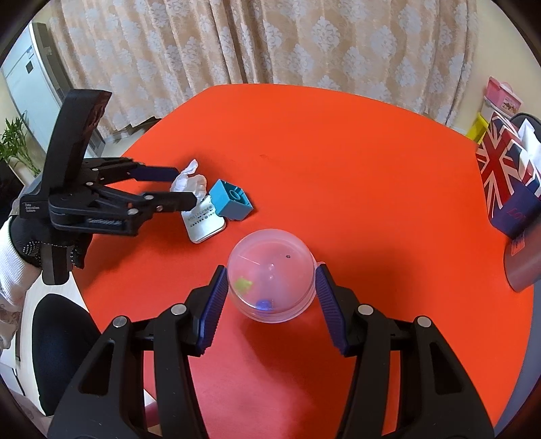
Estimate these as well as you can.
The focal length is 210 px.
From the viewpoint of this photo, pixel 219,113 is 34.6 cm away.
Of pixel 250,391 and pixel 353,121, nearest the camera position is pixel 250,391.
The depth gap between pixel 377,300 and the farther pixel 327,52 is 57.6 cm.
